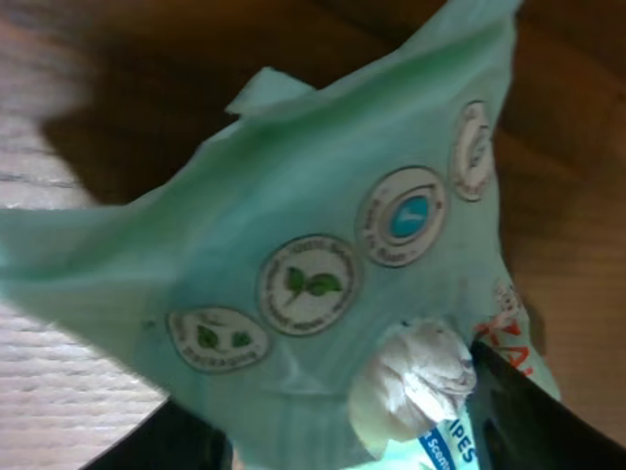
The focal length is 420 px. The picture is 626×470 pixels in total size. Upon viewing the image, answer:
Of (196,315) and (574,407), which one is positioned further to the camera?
(574,407)

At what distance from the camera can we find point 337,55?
7.2 centimetres

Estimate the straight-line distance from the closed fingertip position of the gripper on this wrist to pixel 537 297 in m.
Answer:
0.061

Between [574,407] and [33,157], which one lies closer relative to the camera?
[33,157]

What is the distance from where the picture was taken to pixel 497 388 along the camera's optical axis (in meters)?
0.074

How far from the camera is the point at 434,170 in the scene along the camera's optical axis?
0.070 meters

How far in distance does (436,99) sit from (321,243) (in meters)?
0.029

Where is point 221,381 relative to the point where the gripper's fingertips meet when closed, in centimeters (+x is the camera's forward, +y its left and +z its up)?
(-2.5, 2.1, 1.1)

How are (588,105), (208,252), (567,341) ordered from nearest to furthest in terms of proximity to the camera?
(208,252) < (588,105) < (567,341)

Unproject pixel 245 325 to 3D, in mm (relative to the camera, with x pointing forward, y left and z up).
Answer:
(67, 10, -14)

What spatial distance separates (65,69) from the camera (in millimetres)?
64

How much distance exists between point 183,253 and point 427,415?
0.182ft

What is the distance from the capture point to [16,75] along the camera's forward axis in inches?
2.47

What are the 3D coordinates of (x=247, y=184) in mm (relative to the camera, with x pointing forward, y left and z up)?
(61, 9, 7)

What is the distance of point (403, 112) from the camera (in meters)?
0.064

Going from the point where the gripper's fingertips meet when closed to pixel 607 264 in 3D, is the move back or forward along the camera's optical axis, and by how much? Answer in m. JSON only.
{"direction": "forward", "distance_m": 0.018}

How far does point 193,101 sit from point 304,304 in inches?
1.48

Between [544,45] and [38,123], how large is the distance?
0.090 meters

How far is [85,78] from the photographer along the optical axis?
6.5cm

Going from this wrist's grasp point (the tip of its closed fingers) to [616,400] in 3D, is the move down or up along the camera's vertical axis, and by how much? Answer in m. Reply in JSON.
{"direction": "down", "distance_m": 0.027}

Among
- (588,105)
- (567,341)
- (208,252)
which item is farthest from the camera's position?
(567,341)

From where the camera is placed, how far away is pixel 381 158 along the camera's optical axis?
0.213 ft

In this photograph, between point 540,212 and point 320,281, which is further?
point 540,212

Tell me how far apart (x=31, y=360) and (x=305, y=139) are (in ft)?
0.227

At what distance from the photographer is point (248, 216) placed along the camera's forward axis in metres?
0.062

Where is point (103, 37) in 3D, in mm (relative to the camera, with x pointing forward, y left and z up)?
(63, 30, 29)

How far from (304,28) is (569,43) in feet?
0.176
